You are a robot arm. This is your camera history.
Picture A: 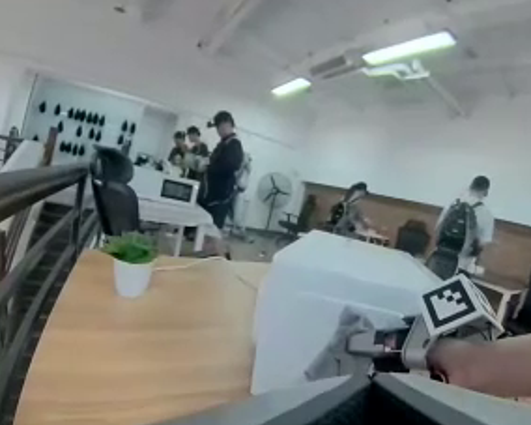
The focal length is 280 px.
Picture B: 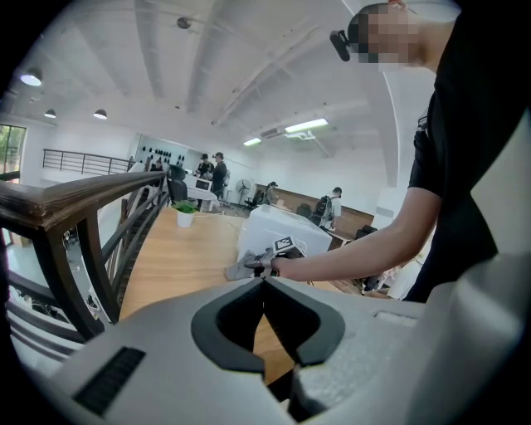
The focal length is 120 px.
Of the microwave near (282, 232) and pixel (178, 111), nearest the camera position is the microwave near (282, 232).
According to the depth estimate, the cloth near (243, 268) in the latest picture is 40.2cm from the camera.
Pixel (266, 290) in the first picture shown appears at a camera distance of 43.3cm.
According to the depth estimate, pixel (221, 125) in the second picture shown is 487.6cm from the camera.
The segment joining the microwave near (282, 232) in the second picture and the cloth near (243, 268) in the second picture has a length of 17.9cm.
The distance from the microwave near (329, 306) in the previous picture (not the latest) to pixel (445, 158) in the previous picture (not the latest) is 392.4cm.
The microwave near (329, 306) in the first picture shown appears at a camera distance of 40.1cm.
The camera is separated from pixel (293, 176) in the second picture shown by 451.3cm.
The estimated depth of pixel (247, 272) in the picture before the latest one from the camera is 119.7cm.
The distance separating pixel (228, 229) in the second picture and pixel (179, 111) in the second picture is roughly 632.1cm.
